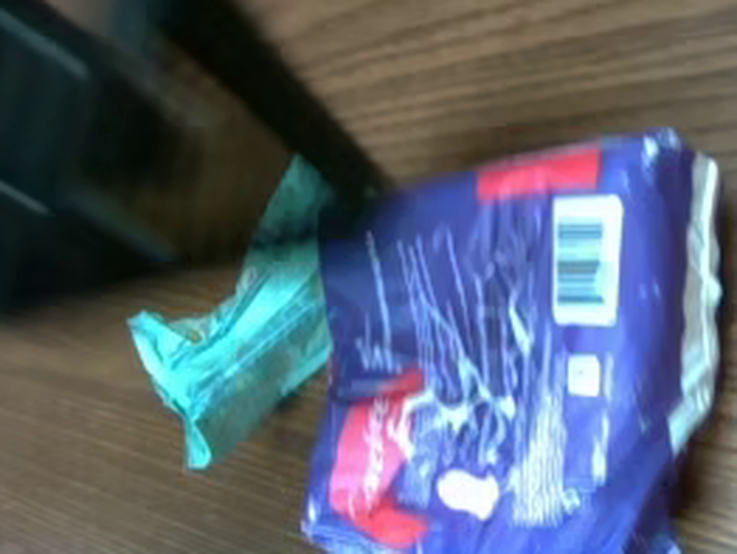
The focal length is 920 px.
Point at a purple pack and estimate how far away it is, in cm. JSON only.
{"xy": [521, 282], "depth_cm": 26.0}
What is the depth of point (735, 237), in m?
0.295
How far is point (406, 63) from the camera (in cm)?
38.1
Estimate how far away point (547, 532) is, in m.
0.246
